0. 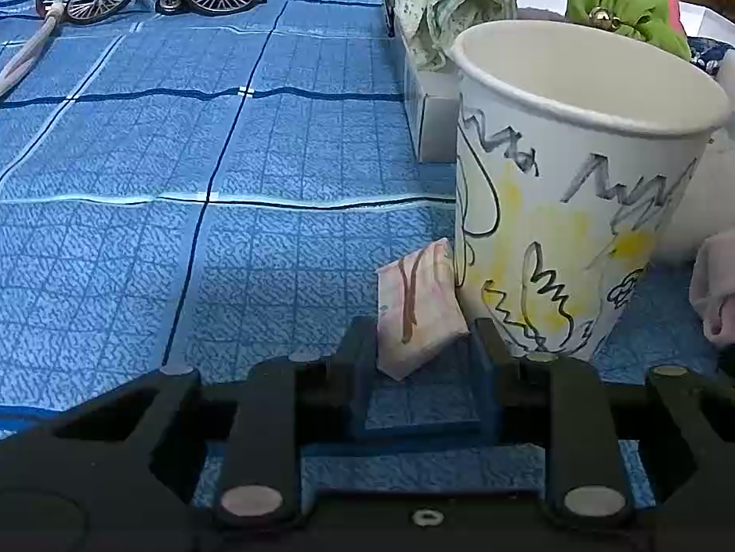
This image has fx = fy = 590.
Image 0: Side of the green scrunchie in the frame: right.
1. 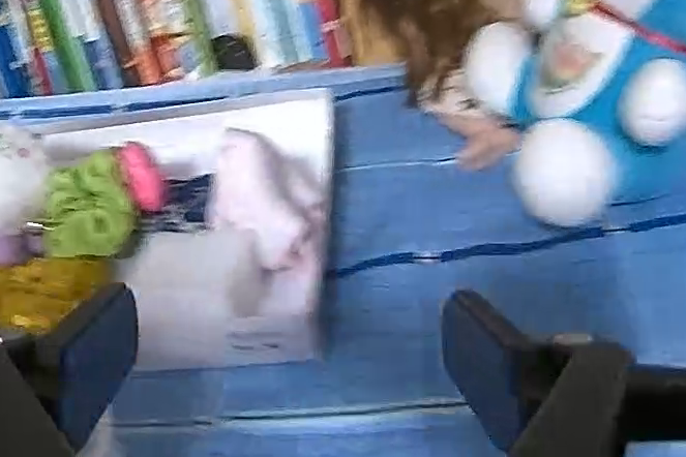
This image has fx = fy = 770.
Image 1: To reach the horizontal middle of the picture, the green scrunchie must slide right.
